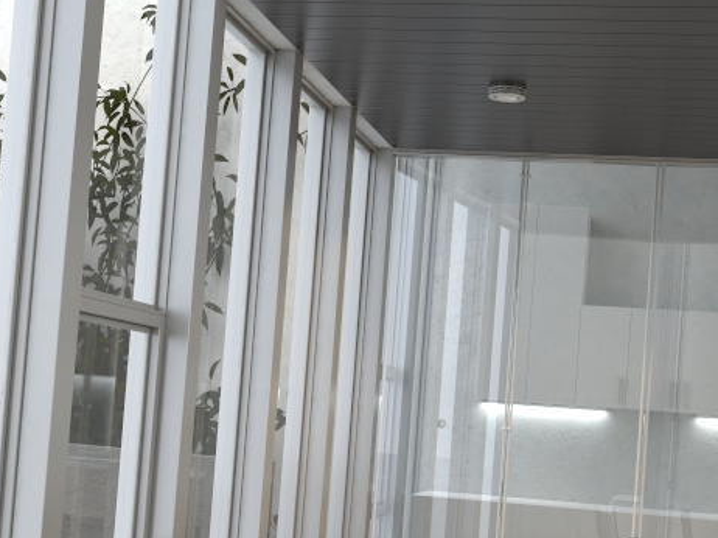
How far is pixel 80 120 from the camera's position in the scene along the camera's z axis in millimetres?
3503

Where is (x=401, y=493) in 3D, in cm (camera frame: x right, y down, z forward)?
(22, 113, 689)

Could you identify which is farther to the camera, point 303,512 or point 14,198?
point 303,512

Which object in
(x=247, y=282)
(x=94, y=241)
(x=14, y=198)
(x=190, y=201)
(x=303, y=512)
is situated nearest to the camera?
(x=14, y=198)

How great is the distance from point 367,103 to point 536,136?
887mm

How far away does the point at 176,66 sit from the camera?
4.42 m

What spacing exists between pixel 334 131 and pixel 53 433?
9.96ft

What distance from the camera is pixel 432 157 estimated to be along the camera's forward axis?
7066 millimetres

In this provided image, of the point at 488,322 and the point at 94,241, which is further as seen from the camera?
the point at 488,322

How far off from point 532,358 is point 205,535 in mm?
2415

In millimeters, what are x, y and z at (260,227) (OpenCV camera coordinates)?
(-372, -153, 5255)

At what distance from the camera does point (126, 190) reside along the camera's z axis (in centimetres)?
409

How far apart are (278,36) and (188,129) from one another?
897mm

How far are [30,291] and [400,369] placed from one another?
370cm

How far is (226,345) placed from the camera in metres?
5.02

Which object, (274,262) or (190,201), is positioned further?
(274,262)

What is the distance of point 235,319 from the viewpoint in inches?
201

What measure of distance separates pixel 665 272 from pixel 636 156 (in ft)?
1.93

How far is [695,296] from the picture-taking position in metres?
6.68

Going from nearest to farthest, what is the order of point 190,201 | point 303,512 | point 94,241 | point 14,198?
1. point 14,198
2. point 94,241
3. point 190,201
4. point 303,512

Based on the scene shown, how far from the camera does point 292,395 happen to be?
5909mm

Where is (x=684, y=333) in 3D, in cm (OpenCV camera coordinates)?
(159, 31, 667)

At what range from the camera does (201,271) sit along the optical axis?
14.4ft
